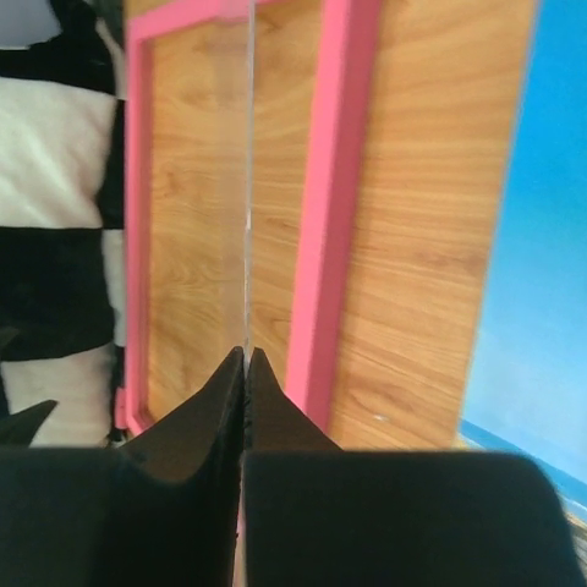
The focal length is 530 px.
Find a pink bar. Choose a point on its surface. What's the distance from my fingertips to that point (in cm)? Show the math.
Where the fingertips would meet: at (248, 360), depth ≈ 14.9 cm
Pink bar: at (336, 113), depth ≈ 26.1 cm
Ahead = object depth - fingertip depth = 26.1 - 14.9 = 11.2 cm
Right of the fingertips ≈ 4.0 cm
Down from the fingertips ≈ -10.8 cm
Distance = sqrt(ahead^2 + right^2 + down^2) = sqrt(11.2^2 + 4.0^2 + (-10.8)^2) = 16.1 cm
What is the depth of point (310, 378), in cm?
30.0
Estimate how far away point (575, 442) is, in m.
0.184
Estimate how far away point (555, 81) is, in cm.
18.0
